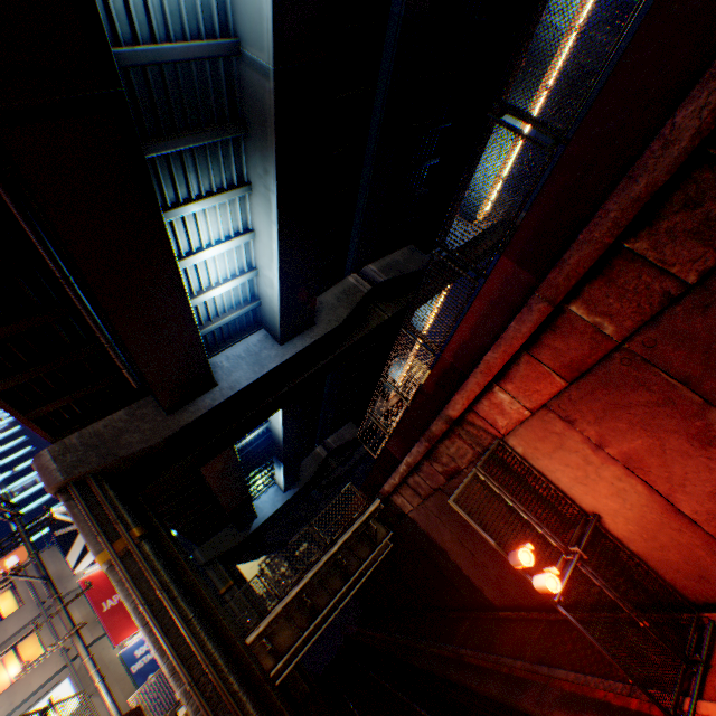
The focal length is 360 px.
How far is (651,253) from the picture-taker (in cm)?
459

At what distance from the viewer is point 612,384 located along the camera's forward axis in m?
5.91

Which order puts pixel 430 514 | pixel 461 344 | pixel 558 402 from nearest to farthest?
pixel 558 402, pixel 461 344, pixel 430 514

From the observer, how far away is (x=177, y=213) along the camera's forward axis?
1009cm

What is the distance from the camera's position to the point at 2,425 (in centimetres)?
5000

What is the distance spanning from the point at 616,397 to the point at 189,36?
1129 centimetres

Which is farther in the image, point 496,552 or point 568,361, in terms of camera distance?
point 496,552

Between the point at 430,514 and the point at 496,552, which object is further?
the point at 430,514

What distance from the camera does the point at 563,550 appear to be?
7.26m

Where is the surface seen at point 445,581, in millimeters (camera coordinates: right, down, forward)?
(3971, 10092, 16188)

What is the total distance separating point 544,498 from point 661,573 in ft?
7.76

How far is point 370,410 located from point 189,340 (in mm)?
6782

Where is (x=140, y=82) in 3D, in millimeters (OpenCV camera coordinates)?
(-4789, -6069, 7879)

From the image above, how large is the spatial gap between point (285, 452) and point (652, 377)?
26.4 m

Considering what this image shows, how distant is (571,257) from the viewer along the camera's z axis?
16.9ft

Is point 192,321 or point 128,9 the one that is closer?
point 128,9

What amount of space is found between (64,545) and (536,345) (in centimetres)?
2784

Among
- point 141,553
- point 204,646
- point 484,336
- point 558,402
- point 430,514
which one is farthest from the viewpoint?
point 430,514

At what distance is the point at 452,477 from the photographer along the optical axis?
435 inches

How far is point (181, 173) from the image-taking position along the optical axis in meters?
9.84

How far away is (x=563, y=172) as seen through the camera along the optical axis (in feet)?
16.4

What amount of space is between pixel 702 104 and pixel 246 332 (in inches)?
617

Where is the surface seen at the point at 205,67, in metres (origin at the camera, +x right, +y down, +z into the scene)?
(-3.65, -6.94, 8.55)
